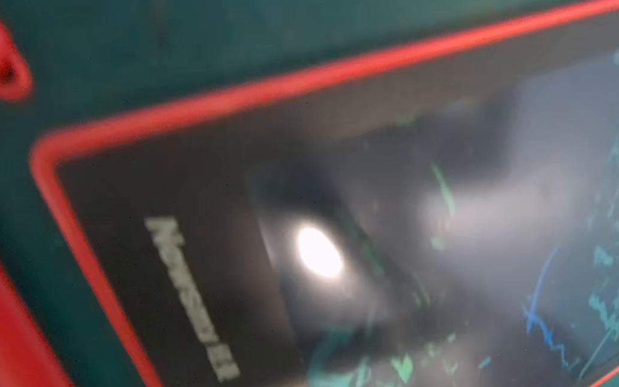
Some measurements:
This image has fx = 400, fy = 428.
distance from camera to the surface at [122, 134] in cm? 7.0 centimetres
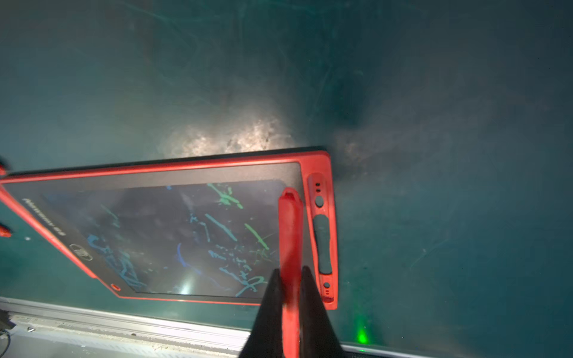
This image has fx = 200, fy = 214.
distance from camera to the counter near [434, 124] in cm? 8.9 centimetres
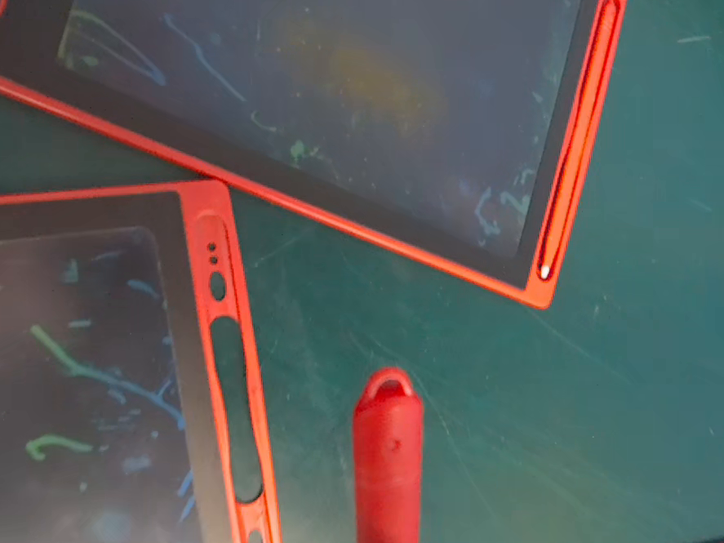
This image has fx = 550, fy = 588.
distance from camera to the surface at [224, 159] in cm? 17.6 centimetres
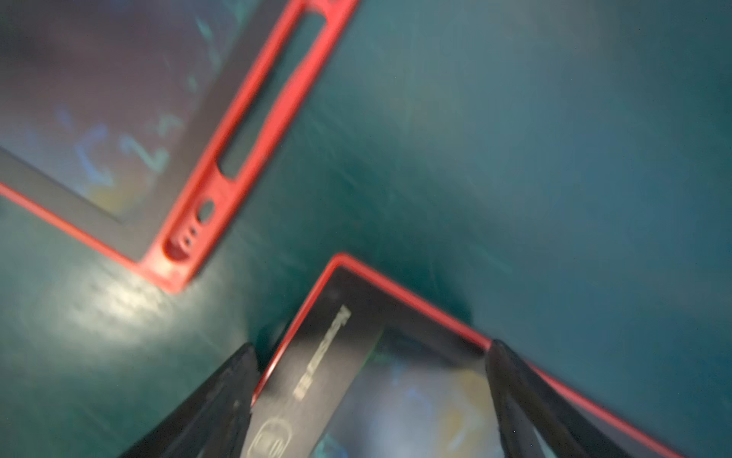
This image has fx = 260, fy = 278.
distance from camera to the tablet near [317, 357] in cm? 9.2 centimetres
